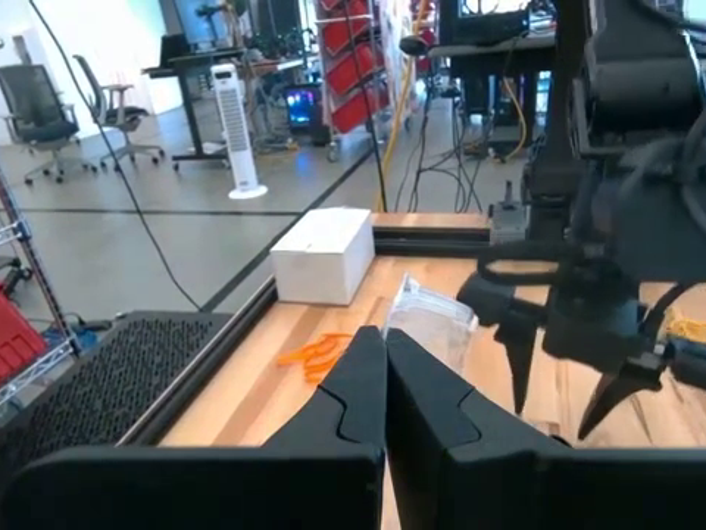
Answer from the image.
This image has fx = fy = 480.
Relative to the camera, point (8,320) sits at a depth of 1131 mm.
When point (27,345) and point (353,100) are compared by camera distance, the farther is point (353,100).
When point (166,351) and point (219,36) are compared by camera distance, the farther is point (219,36).
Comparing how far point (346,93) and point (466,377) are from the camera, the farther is point (346,93).
